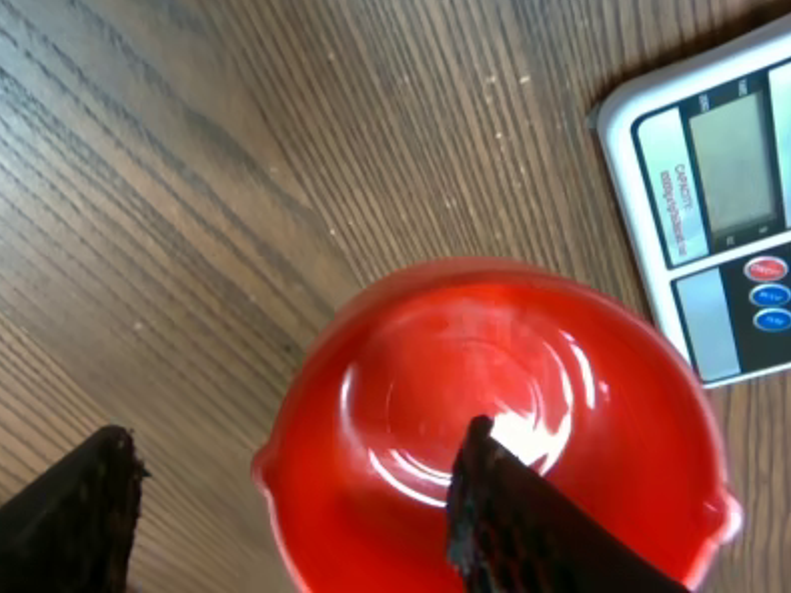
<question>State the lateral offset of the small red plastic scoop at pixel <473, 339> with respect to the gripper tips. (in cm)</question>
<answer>Right by 2.6 cm.</answer>
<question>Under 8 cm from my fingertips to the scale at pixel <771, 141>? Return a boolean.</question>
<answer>False</answer>
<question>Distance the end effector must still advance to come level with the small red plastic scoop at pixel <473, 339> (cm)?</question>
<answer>About 0.9 cm.</answer>
